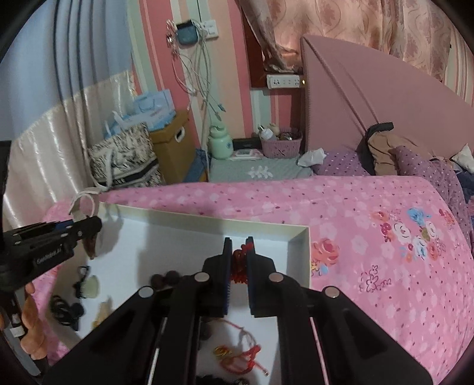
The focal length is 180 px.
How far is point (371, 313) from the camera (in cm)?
12.2
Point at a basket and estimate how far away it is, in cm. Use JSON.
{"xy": [274, 149], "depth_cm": 80.7}
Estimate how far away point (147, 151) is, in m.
0.560
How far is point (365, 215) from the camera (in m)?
0.206
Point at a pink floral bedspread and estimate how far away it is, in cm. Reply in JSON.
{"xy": [387, 241], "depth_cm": 17.0}
